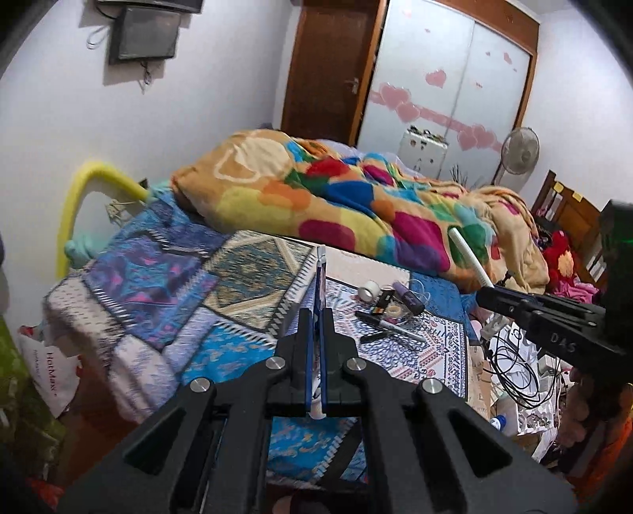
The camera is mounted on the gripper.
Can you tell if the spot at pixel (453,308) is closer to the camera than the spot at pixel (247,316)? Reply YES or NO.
NO

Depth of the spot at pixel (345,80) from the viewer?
85.4 inches

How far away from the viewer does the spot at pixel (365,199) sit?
25.2 inches

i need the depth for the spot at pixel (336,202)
26.1 inches

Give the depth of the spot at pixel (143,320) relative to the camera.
11.9 inches

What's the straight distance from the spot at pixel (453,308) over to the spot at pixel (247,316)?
16.4 inches

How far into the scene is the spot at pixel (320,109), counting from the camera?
96.3 inches

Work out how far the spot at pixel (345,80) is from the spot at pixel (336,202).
92.9 inches

